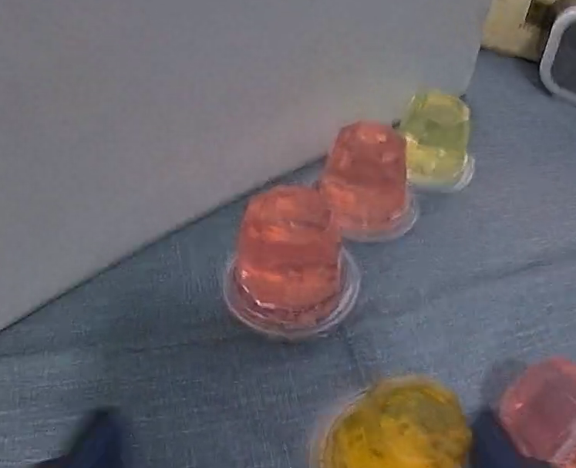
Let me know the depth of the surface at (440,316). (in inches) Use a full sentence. In camera coordinates, the surface at (440,316) has a depth of 6.2 inches.
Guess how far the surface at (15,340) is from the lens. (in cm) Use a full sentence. The range from the camera to the surface at (15,340) is 14.1 centimetres.
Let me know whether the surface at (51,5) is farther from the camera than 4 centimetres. Yes.
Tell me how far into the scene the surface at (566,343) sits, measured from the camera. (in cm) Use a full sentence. In this image, the depth of the surface at (566,343) is roughly 15.1 centimetres.
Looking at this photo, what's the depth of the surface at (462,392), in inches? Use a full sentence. Seen from the camera, the surface at (462,392) lies at a depth of 5.4 inches.
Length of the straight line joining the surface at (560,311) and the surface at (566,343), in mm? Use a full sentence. The distance separating the surface at (560,311) and the surface at (566,343) is roughly 15 millimetres.
